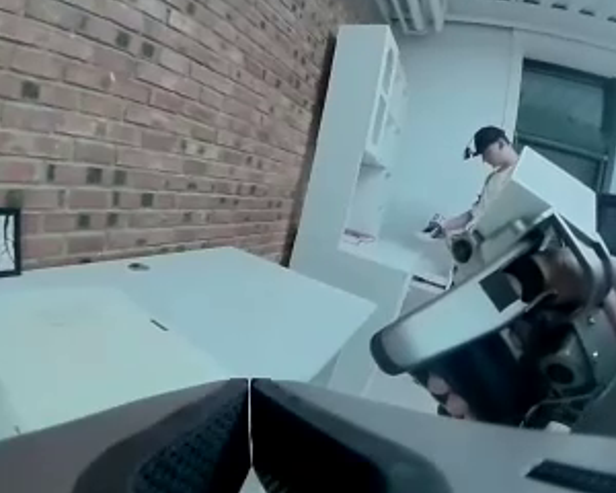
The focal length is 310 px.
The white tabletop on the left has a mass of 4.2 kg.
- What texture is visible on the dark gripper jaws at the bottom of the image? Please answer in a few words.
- A fine, bumpy textured pattern
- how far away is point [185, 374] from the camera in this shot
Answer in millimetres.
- 349 millimeters
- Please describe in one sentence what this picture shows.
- The picture shows a room with a brick wall, white furniture, a person wearing a dark cap in the background, and a piece of mechanical equipment on the right, with dark gripper jaws at the bottom edge.
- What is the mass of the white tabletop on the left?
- The white tabletop on the left has a mass of 4.2 kg.
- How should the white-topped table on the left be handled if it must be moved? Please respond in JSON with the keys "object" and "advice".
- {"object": "white-topped table", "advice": "Clear the surface first, then lift it from opposite sides with two people rather than dragging it."}
